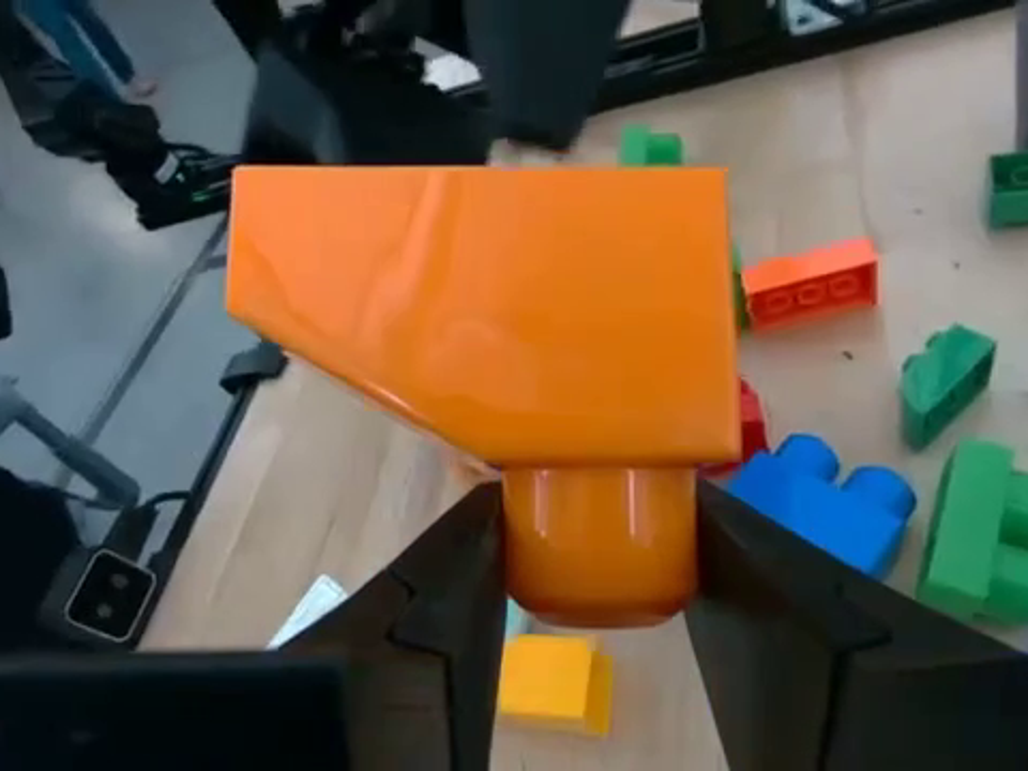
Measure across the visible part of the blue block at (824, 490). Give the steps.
Real size: about 6.2 cm
Edge pixels: (760, 452), (900, 535)
Apparent size = sqrt((900 - 760)^2 + (535 - 452)^2) = 163 px
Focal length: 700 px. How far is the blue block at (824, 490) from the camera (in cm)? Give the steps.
Distance from the camera = focal length * real size / apparent size = 700 * 6.2 / 163 = 26.6 cm
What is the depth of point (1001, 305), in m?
0.331
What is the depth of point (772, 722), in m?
0.071
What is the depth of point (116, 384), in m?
2.181
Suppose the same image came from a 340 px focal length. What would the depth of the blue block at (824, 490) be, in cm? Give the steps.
Distance from the camera = focal length * real size / apparent size = 340 * 6.2 / 163 = 12.9 cm
